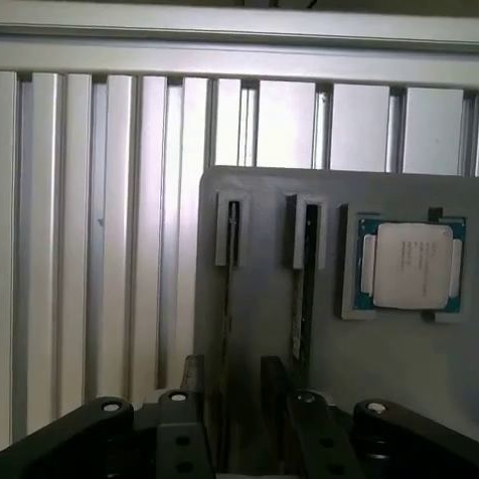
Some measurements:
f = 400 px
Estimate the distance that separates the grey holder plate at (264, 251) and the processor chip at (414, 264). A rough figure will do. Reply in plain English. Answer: Straight line: 3 inches.
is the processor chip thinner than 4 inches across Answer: yes
